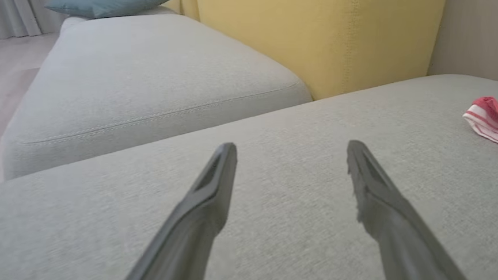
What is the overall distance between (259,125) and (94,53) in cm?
57.5

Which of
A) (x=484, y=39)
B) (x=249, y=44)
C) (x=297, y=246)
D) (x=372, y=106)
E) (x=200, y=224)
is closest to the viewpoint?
(x=200, y=224)

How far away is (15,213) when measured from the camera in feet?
0.840

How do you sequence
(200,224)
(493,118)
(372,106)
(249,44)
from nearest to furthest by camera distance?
1. (200,224)
2. (493,118)
3. (372,106)
4. (249,44)

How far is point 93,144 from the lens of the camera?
1.529 feet

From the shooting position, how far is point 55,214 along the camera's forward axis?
247mm

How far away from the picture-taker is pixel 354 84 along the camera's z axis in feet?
1.911

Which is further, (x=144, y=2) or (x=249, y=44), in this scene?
(x=144, y=2)

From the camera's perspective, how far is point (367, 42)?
53.5cm

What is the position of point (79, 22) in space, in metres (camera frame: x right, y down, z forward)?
(-0.776, -0.544, 1.369)

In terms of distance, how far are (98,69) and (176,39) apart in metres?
0.275

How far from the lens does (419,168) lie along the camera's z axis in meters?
0.243

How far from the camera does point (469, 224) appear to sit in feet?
0.612

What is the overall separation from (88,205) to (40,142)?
0.269 metres

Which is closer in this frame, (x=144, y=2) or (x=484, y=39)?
(x=484, y=39)

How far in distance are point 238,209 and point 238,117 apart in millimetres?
333

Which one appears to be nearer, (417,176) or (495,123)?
(417,176)

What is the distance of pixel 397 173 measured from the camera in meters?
0.240

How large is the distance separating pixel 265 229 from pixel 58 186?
207 mm

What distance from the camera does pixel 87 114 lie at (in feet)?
1.589

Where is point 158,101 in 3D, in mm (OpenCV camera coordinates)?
(-155, -67, 512)

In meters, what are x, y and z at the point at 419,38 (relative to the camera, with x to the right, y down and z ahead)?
(0.386, -0.232, 0.579)

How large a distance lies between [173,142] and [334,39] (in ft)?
1.317
